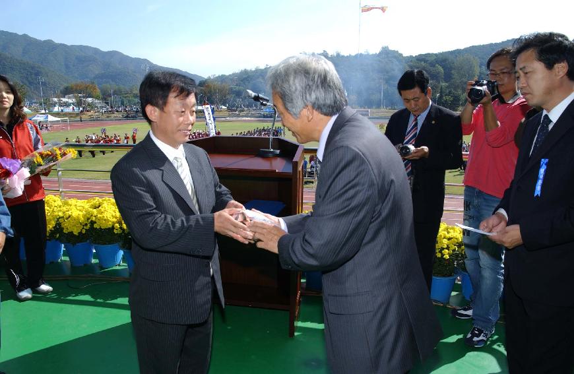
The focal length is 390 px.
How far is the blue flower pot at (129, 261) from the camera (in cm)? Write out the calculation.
Edges: (125, 249), (131, 274)
Actual size ≈ 25.7 cm
Size in the image = √((131 − 125)² + (274 − 249)²) = 26 px
Depth = focal length × actual size / size in the image = 390 × 25.7 / 26 = 385.5 cm
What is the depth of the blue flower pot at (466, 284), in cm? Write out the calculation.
Edges: (463, 270), (468, 300)
Actual size ≈ 28.2 cm
Size in the image = √((468 − 463)² + (300 − 270)²) = 30 px
Depth = focal length × actual size / size in the image = 390 × 28.2 / 30 = 366.6 cm
